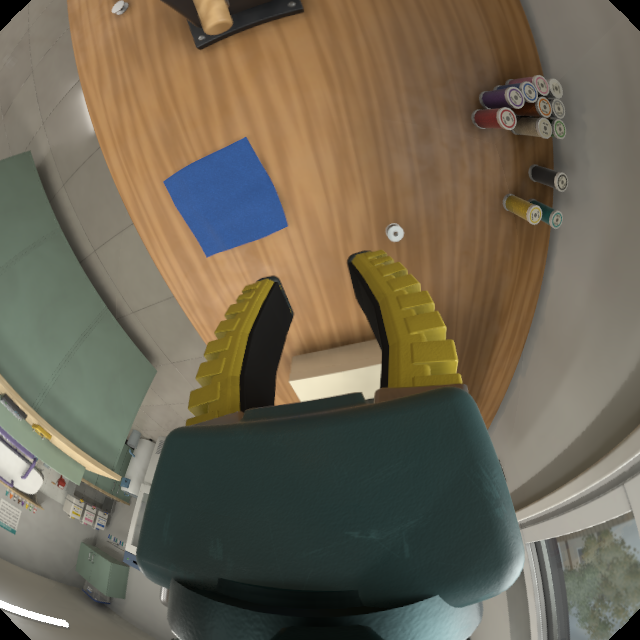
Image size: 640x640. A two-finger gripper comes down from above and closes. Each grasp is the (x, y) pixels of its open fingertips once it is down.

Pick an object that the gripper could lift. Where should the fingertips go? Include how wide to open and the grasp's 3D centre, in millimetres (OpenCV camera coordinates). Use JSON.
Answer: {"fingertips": [[514, 223], [525, 191]], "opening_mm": 46, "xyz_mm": [253, -142, 238]}

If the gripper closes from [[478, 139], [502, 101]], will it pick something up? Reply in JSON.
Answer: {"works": false, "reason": "blocked"}

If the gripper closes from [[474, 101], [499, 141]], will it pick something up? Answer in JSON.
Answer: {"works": true}

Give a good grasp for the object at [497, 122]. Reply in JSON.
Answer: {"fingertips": [[471, 98], [507, 140]]}

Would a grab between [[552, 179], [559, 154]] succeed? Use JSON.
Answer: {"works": false, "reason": "finger_hits_object"}

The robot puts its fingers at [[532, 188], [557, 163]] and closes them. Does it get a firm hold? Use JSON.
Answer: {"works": true}

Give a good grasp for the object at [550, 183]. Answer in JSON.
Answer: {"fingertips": [[543, 192], [548, 159]]}

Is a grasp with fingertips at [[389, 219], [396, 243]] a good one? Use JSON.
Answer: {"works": true}

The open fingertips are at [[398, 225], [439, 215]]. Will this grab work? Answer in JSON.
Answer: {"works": false, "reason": "finger_hits_object"}

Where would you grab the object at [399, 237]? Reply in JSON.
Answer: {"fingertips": [[380, 241], [406, 221]]}

